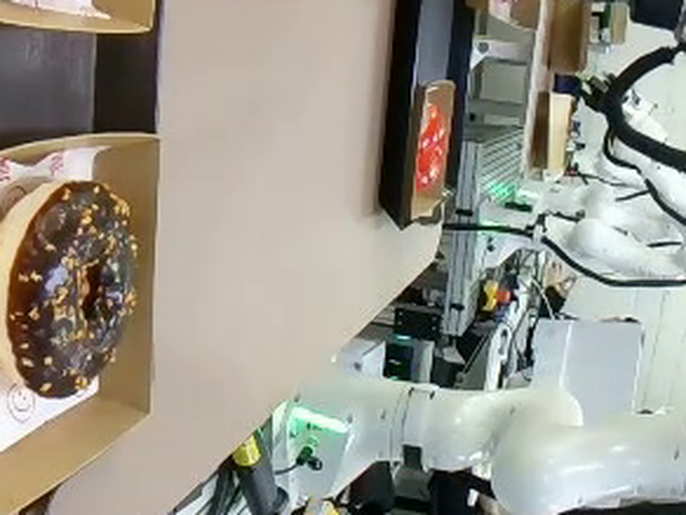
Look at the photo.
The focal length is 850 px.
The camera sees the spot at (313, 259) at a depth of 750mm.
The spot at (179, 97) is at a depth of 489mm.
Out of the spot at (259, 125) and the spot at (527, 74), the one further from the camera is the spot at (527, 74).
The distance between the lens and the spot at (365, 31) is 792mm.
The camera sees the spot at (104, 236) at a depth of 358mm.
